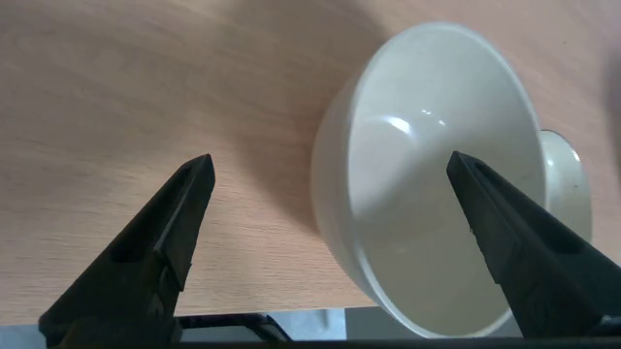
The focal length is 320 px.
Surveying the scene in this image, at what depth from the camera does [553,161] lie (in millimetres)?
278
